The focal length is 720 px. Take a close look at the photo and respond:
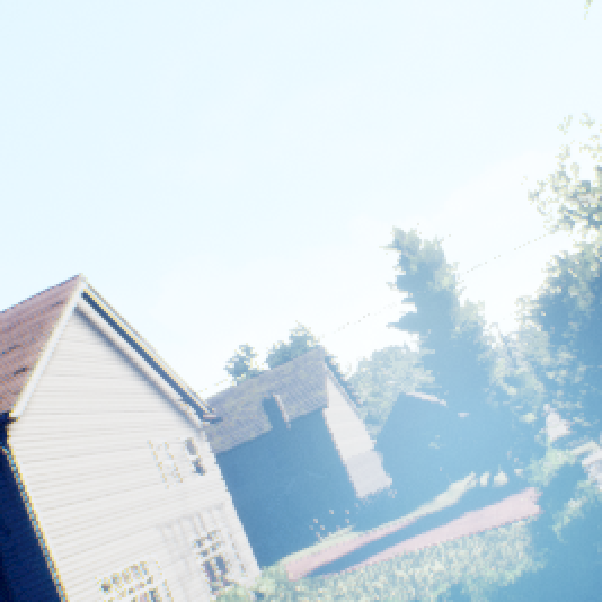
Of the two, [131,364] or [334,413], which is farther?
[334,413]

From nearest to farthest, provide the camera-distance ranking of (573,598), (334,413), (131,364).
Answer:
1. (573,598)
2. (131,364)
3. (334,413)

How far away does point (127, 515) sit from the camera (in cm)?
2011

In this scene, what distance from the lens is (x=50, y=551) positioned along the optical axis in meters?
16.8

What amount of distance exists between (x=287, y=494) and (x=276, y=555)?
4276mm

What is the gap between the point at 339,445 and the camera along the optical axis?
43.9m

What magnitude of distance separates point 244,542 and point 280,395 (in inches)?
852

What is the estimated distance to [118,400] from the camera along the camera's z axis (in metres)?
22.7

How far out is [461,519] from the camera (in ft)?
94.3

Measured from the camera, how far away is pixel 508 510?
2691 centimetres

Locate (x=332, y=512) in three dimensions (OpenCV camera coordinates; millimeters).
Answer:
(1951, 11999, 40002)

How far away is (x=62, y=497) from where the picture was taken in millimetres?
18088

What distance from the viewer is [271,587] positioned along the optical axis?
24.3 meters

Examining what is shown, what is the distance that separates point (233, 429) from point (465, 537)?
82.2 feet

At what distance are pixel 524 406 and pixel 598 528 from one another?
81.9ft

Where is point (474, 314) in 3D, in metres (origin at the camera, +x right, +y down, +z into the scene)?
(8.82, 0.75, 35.22)

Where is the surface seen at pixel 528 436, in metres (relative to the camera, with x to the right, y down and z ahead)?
(11.49, 6.85, 34.39)

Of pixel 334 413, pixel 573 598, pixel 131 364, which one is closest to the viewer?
pixel 573 598

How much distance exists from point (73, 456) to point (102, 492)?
124 cm

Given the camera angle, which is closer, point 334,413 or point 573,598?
point 573,598

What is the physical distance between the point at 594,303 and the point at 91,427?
46.2 ft

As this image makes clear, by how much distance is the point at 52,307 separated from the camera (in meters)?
22.0
